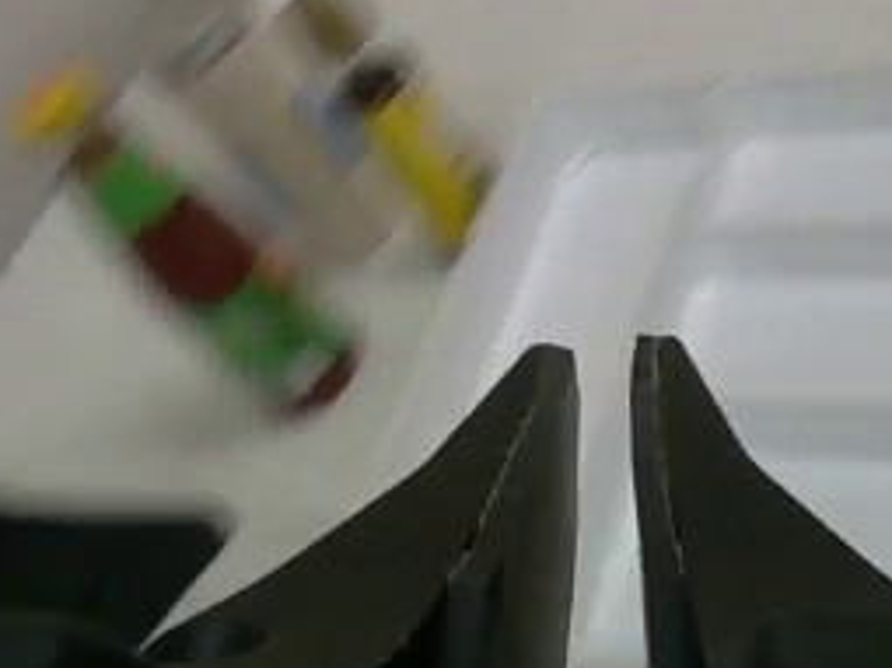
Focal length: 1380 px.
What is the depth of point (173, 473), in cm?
64.6
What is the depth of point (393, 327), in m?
0.649
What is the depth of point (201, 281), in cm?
56.8
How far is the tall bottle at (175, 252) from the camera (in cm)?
56.3
